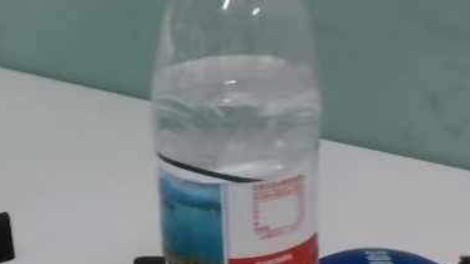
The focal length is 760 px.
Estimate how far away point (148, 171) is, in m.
0.61
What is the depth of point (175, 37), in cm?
27.6
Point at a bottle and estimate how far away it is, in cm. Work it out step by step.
Location: (235, 81)
Edge pixels: (153, 119), (321, 108)
Size in pixels = sqrt((321 - 153)**2 + (119 - 108)**2) = 168 px
Actual size ~ 6.3 cm
Depth = focal length * actual size / size in pixels = 760 * 6.3 / 168 = 28.5 cm
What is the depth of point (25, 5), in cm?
90.9
